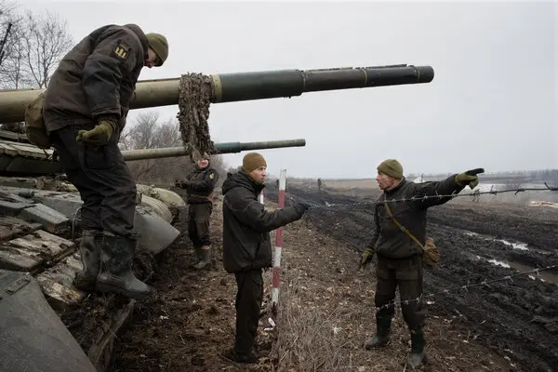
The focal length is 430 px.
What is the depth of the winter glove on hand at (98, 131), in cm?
241.8
